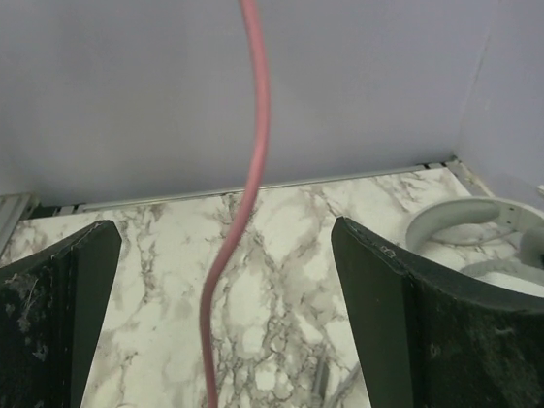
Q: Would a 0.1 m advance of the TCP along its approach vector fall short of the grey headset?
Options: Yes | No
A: Yes
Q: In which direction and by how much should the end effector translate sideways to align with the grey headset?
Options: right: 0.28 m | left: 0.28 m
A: right: 0.28 m
